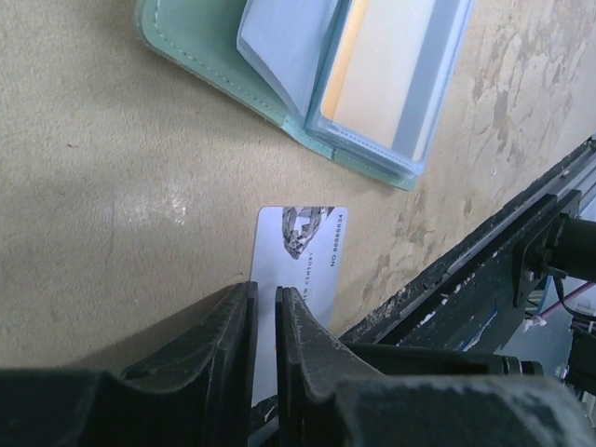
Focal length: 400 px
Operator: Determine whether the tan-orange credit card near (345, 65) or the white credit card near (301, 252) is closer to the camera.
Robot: the tan-orange credit card
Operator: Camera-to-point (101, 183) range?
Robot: 0.106 m
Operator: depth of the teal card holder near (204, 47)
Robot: 0.094 m
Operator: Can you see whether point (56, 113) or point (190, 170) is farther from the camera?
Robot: point (190, 170)
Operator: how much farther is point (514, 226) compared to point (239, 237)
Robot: 0.236 m
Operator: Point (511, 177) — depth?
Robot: 0.344 m
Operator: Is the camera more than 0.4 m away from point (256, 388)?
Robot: no
